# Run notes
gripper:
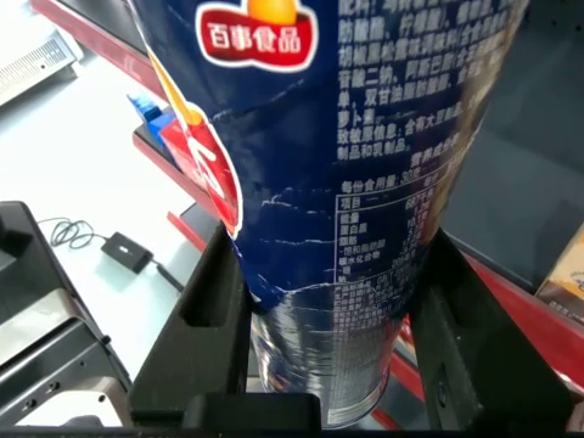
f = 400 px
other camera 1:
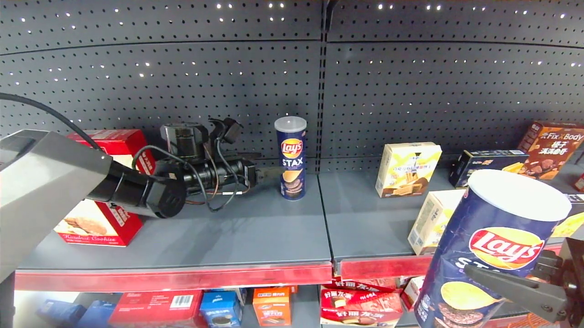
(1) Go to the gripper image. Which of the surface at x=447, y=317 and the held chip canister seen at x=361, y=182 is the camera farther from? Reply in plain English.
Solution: Of the surface at x=447, y=317 and the held chip canister seen at x=361, y=182, the one with the larger depth is the surface at x=447, y=317.
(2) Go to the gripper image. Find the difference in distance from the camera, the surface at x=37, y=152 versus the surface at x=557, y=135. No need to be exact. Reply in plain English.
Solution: The range offset of the surface at x=37, y=152 beyond the surface at x=557, y=135 is 60 inches.
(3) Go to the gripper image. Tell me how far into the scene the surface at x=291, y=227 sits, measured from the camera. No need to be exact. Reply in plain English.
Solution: From where the picture was taken, the surface at x=291, y=227 is about 3 inches away.
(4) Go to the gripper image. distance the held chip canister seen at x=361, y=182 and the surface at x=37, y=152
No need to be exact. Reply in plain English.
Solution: A straight line from the held chip canister seen at x=361, y=182 to the surface at x=37, y=152 would be 86 inches long.
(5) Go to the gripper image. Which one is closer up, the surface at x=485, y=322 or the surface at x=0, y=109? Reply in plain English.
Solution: Of the surface at x=485, y=322 and the surface at x=0, y=109, the lower depth value goes to the surface at x=485, y=322.
